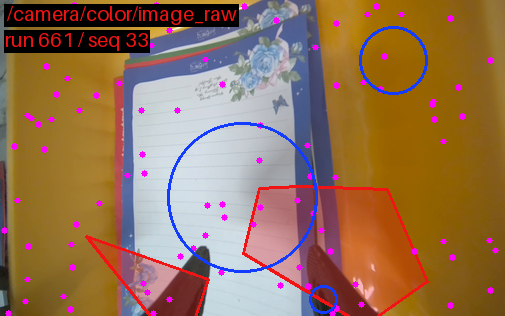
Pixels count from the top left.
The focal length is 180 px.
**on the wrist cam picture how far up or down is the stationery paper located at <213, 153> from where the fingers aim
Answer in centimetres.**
Up 2.8 centimetres

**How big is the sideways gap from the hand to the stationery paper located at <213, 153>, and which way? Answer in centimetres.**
Left 3.3 centimetres

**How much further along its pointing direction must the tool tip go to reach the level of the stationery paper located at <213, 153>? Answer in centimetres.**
6.3 centimetres

